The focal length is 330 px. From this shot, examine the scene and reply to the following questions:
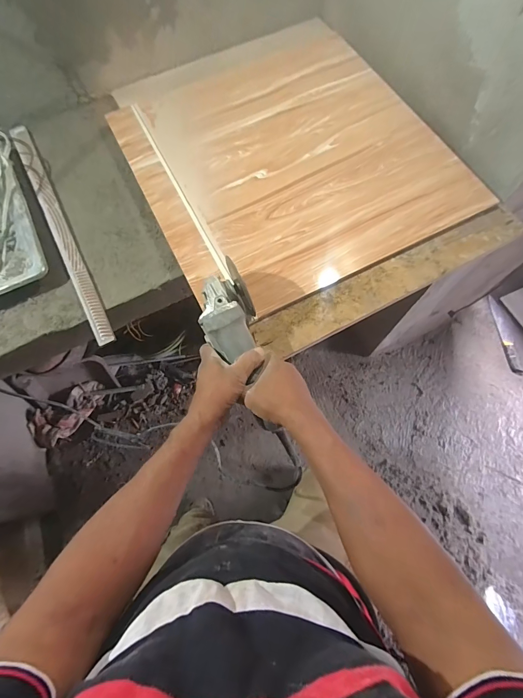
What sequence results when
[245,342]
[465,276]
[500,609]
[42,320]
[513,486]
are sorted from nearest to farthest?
[245,342], [42,320], [465,276], [500,609], [513,486]

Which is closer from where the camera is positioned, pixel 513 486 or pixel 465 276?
pixel 465 276

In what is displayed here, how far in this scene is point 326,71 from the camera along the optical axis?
30.28 inches

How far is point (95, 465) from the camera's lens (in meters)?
1.38

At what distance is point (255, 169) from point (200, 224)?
0.17 meters

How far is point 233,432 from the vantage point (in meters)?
1.40

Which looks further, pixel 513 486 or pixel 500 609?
pixel 513 486

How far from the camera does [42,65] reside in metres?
0.70

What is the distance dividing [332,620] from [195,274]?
513 mm

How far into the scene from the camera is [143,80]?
802mm

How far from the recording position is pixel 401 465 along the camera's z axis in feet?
4.37

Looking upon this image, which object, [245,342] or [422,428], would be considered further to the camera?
[422,428]

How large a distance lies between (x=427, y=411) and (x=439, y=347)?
0.32 m

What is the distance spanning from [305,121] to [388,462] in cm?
122.4

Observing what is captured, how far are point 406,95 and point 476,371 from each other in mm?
1212

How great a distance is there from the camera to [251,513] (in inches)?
50.70

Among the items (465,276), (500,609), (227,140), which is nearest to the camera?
(227,140)

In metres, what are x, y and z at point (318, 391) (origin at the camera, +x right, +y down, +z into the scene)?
(0.256, 0.193, 1.473)

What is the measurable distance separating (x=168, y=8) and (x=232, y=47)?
0.16 metres

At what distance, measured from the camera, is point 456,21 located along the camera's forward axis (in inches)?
22.99

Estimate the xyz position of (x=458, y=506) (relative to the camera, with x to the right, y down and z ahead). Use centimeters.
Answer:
(76.8, 61.6, 127.6)

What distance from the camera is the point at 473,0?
550 mm

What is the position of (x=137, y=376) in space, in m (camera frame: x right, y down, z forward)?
(-0.607, 0.133, 1.597)
